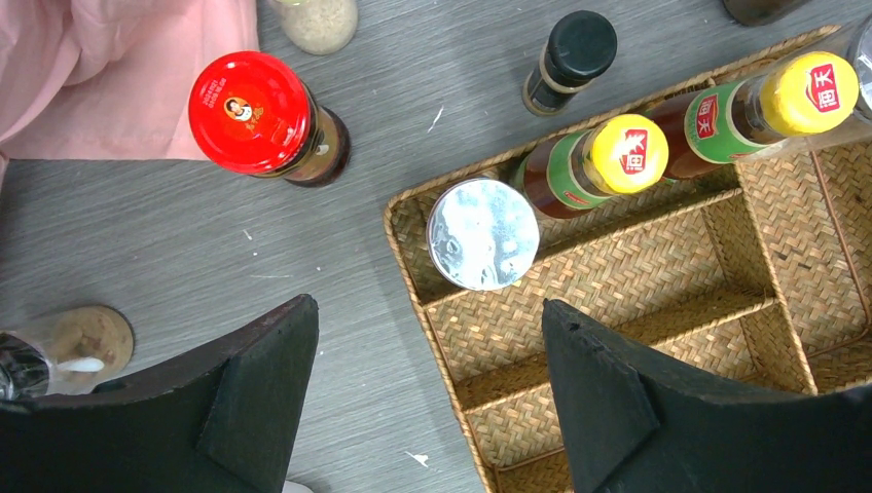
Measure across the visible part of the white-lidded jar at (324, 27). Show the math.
Actual span ~ 5.7 cm
Endpoints: (282, 27), (356, 27)
Span in pixels = 356 - 282 = 74 px
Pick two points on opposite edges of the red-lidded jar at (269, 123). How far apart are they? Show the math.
Actual span ~ 6.1 cm
Endpoints: (226, 167), (306, 88)
Span in pixels = sqrt((306 - 226)**2 + (167 - 88)**2) = 112 px
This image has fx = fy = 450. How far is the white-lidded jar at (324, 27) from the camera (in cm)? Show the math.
Depth = focal length * actual span / span in pixels = 450 * 5.7 / 74 = 34.7 cm
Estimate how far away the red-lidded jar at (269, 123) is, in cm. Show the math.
Depth = focal length * actual span / span in pixels = 450 * 6.1 / 112 = 24.5 cm
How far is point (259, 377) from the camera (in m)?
0.099
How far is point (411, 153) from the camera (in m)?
0.373
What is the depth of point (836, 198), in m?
0.360
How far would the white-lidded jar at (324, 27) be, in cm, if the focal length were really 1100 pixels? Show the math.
Depth = focal length * actual span / span in pixels = 1100 * 5.7 / 74 = 84.7 cm
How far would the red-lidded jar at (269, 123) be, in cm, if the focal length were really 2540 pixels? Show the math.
Depth = focal length * actual span / span in pixels = 2540 * 6.1 / 112 = 138.3 cm
